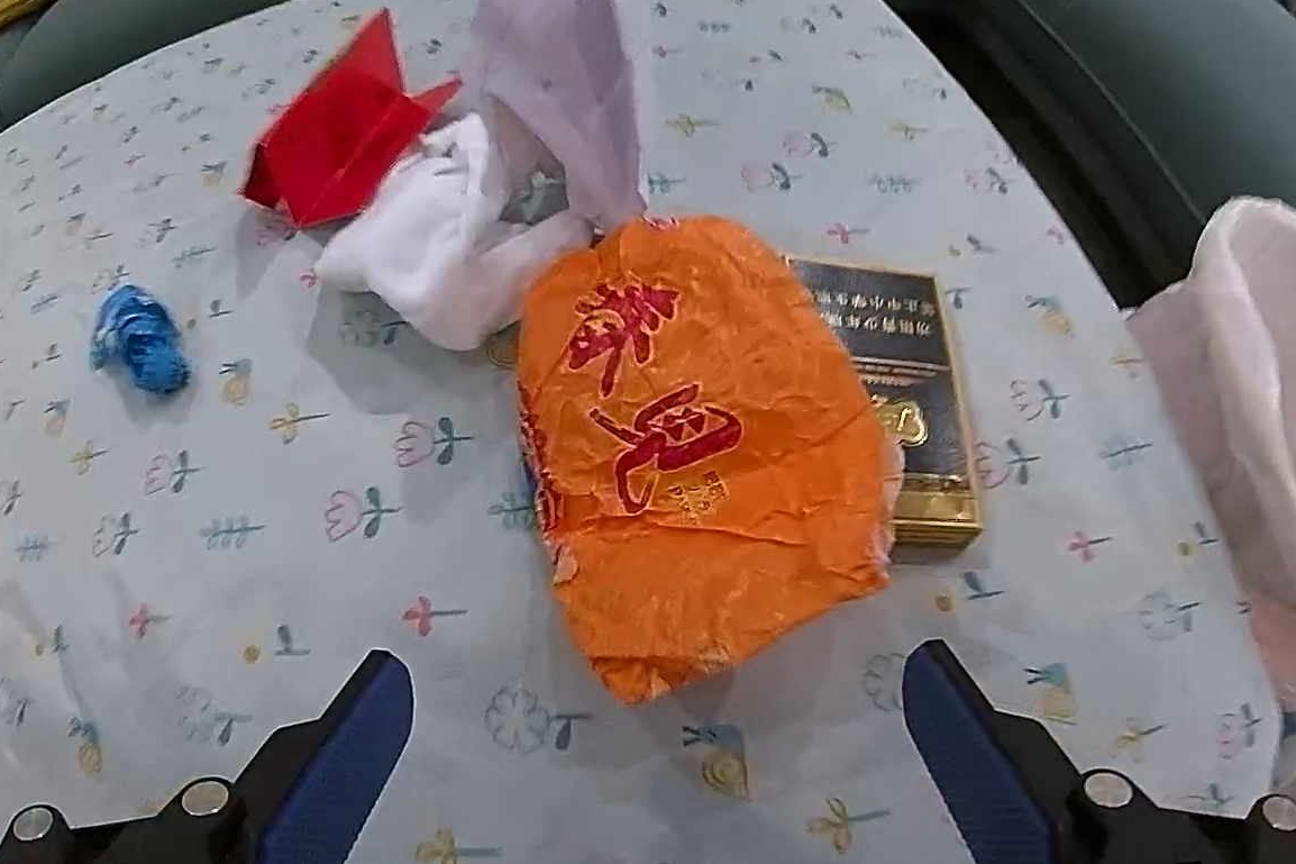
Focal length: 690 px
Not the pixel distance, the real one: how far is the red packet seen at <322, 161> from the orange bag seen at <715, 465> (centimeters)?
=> 20.2cm.
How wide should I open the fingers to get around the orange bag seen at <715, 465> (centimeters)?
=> 8.8cm.
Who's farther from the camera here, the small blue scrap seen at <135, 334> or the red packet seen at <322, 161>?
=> The red packet.
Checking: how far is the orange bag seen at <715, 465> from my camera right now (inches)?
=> 6.6in.
